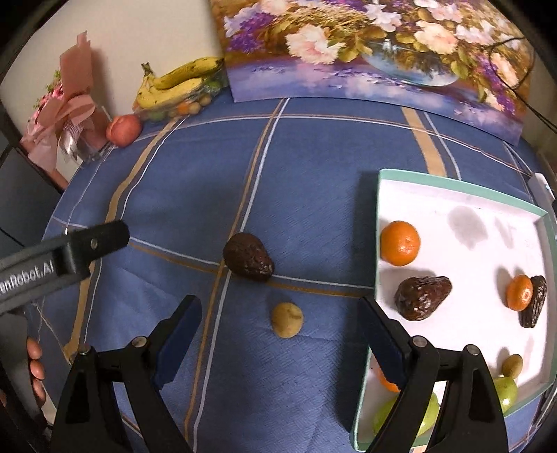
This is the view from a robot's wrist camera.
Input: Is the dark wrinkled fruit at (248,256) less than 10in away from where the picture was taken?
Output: yes
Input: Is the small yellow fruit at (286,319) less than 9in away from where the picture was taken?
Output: yes
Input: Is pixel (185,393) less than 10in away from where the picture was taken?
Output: yes
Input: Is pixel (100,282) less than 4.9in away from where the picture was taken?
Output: no
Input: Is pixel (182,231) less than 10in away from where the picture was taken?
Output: yes
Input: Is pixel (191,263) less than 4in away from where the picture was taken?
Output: no
